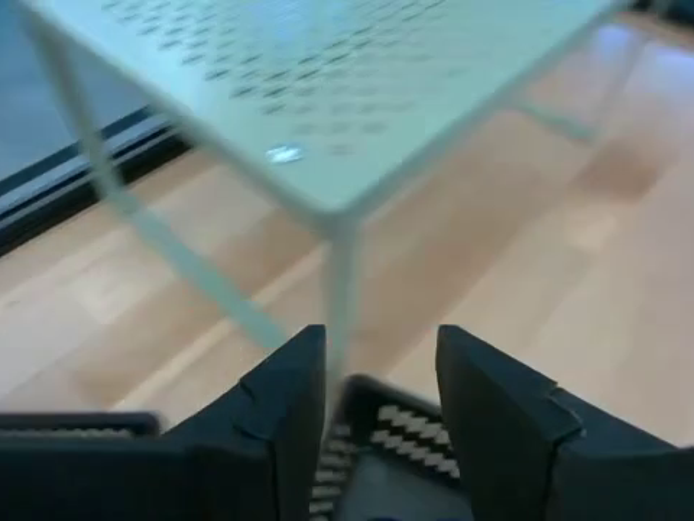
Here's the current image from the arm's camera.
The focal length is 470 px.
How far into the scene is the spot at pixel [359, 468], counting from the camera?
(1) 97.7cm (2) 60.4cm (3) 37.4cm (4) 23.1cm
4
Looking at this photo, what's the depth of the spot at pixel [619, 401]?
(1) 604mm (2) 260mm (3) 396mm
2
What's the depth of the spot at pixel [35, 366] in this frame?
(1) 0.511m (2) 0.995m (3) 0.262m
3
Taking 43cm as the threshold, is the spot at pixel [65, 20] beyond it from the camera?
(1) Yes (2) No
2
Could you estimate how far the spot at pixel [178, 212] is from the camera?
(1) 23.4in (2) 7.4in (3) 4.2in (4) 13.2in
4
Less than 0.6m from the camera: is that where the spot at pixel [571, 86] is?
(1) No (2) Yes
2
